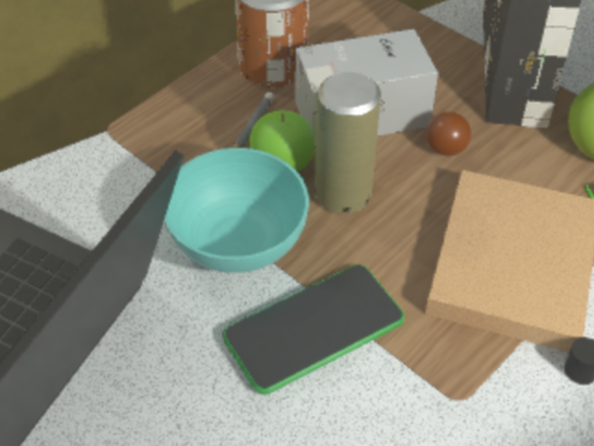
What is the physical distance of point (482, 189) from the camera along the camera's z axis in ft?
2.948

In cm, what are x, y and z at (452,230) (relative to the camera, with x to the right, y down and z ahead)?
(13.4, 0.5, 86.8)

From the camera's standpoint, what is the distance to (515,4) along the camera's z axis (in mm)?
872

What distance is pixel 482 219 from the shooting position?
2.875 ft

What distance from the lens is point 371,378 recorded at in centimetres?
80.2

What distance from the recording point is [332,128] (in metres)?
0.825

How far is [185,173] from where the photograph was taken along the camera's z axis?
0.875 m

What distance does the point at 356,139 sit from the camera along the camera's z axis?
83.0 cm

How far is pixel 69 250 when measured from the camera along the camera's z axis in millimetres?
864

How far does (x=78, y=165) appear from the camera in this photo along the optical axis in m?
0.946
